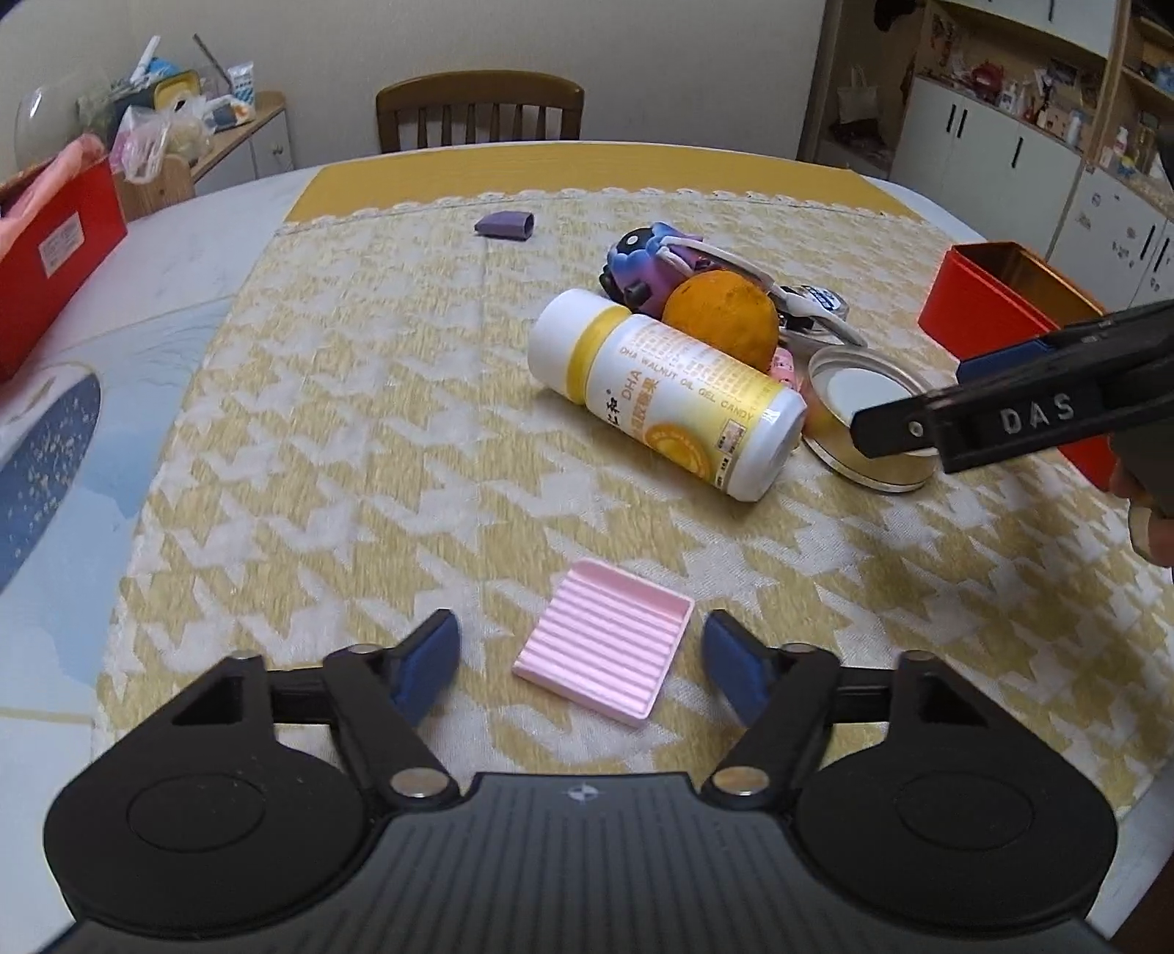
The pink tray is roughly 4.3 cm across.
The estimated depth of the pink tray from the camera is 16.0 cm.
